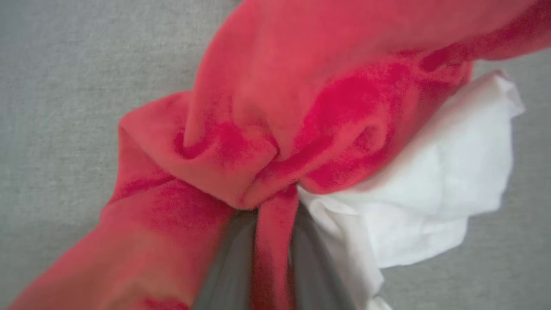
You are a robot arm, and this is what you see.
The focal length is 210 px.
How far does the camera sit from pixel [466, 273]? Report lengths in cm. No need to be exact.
10 centimetres.
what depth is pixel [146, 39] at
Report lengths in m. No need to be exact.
0.13 metres.
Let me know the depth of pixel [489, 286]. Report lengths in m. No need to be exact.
0.10 metres.
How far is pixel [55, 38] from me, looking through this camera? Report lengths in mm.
124 millimetres.
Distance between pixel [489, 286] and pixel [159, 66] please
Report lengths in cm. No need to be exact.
21 centimetres.
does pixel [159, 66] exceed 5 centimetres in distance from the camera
Yep.
